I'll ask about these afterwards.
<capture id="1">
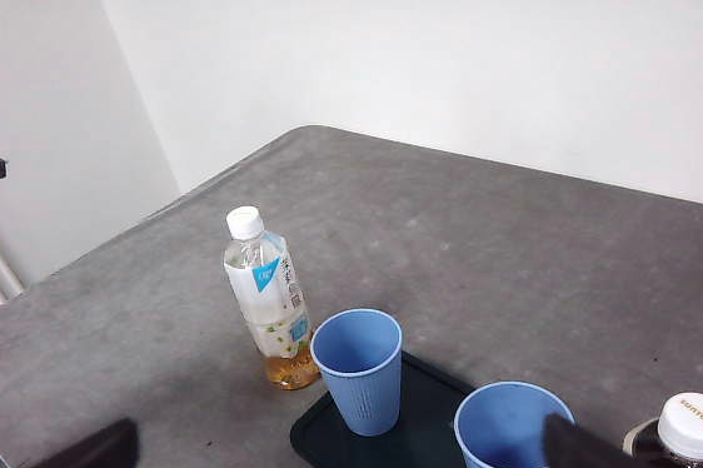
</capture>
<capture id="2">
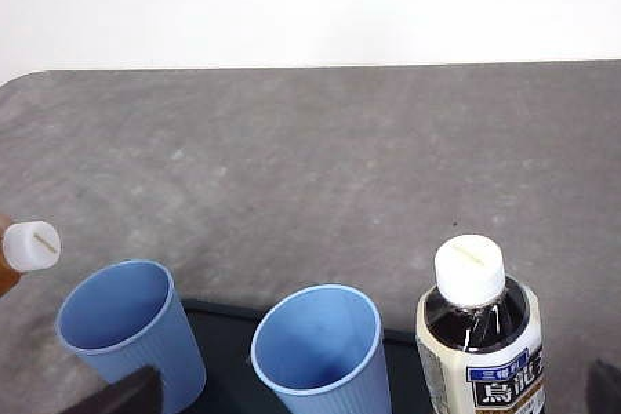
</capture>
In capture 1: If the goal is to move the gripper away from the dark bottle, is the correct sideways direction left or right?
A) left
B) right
A
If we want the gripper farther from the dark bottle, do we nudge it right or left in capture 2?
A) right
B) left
B
